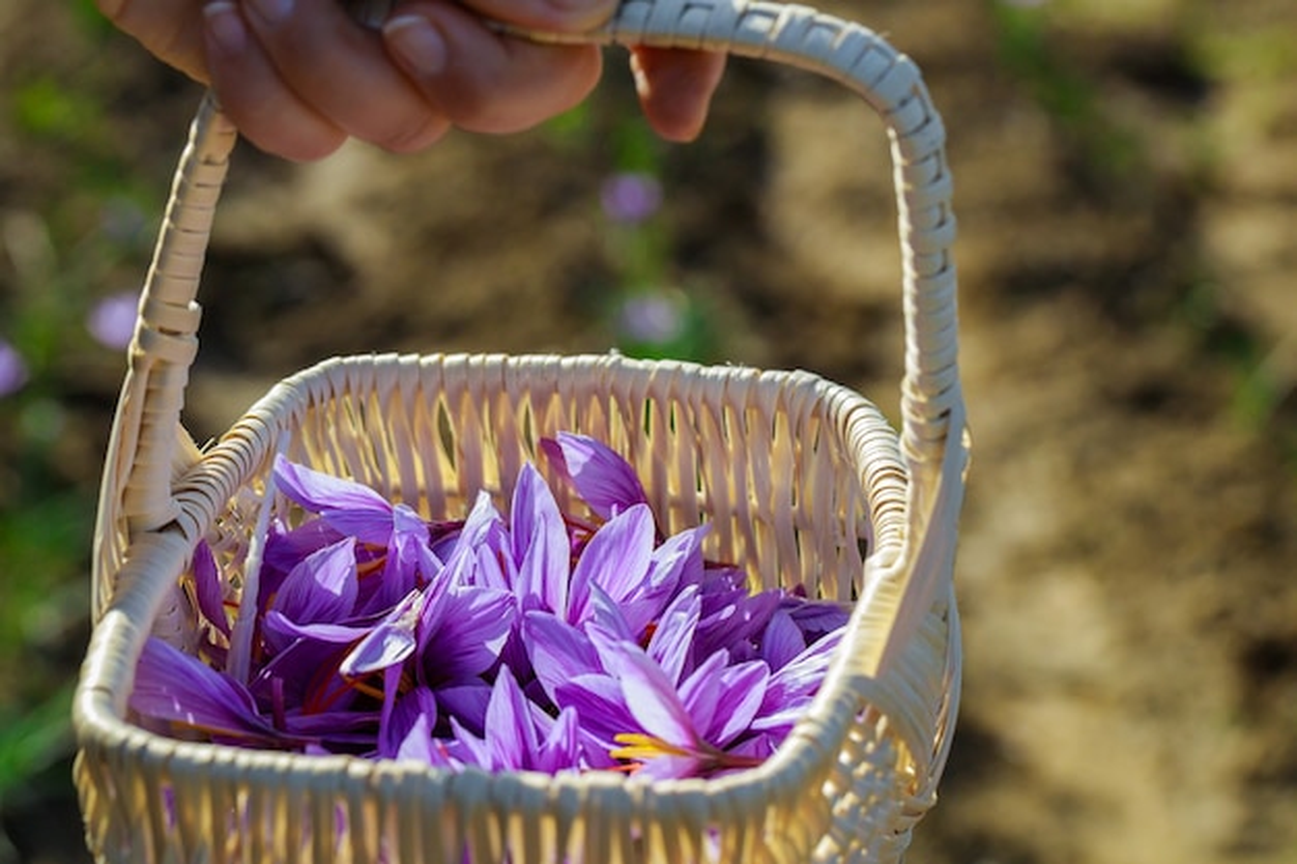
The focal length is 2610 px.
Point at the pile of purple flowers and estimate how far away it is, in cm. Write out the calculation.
Pixel: (492, 639)
Endpoints: (150, 639), (840, 639)
Apparent span = 840 − 150 = 690 px
True span ≈ 16.6 cm
Distance from the camera = focal length × true span ÷ apparent span = 2610 × 16.6 ÷ 690 = 62.8 cm
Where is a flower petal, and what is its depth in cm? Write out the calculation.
Pixel: (195, 697)
Endpoints: (137, 666), (282, 740)
Apparent span = √((282 − 137)² + (740 − 666)²) = 163 px
True span ≈ 3.7 cm
Distance from the camera = focal length × true span ÷ apparent span = 2610 × 3.7 ÷ 163 = 59.2 cm
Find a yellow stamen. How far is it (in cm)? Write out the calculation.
Pixel: (645, 746)
Endpoints: (614, 740), (688, 753)
Apparent span = √((688 − 614)² + (753 − 740)²) = 75 px
True span ≈ 1.7 cm
Distance from the camera = focal length × true span ÷ apparent span = 2610 × 1.7 ÷ 75 = 59.2 cm
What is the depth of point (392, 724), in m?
0.607
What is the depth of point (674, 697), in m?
0.585
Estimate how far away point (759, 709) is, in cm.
61.7
